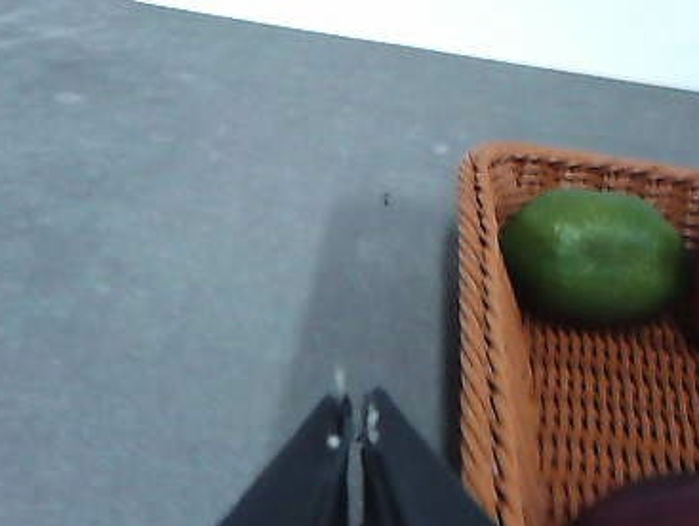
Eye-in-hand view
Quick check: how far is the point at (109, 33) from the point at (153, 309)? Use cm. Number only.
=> 37.4
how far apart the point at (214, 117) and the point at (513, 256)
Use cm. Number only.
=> 26.2
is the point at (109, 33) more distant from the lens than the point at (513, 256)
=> Yes
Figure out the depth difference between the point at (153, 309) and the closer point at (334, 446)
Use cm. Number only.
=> 26.0
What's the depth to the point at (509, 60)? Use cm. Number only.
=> 73.0
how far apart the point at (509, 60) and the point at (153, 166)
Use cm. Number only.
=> 36.9
